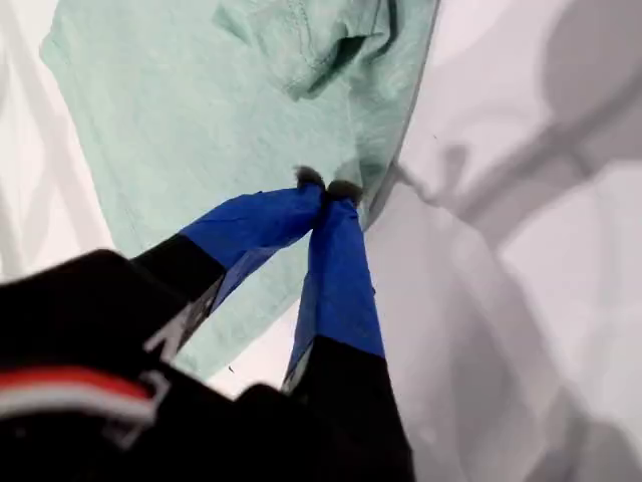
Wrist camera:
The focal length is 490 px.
Depth of the spot at pixel (414, 345) from the viewer (cm)? Digits only. -> 19.6
distance from camera to the spot at pixel (100, 141) (cm)? Digits only. -> 32.7
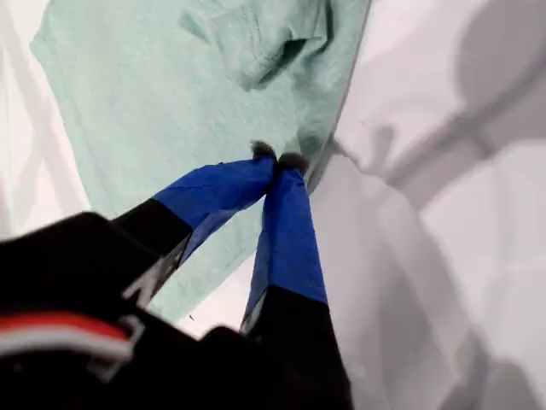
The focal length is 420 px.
Depth of the spot at pixel (472, 317) from the viewer (cm)? Digits only. -> 16.4
distance from camera to the spot at pixel (511, 387) (cm)? Digits only. -> 16.1
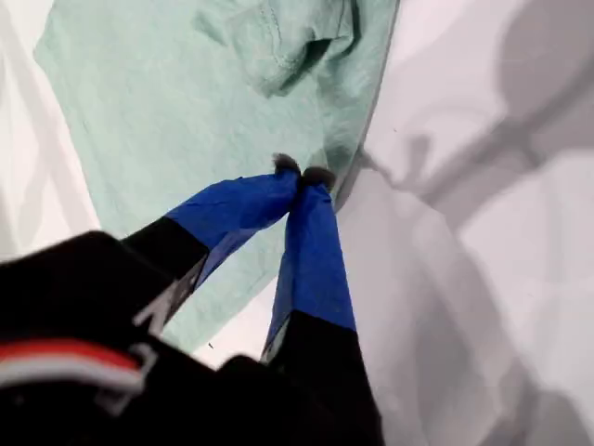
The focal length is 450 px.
Depth of the spot at pixel (465, 160) from the viewer (cm)? Digits only. -> 16.0
distance from camera to the spot at pixel (464, 111) (cm)? Digits only. -> 15.7
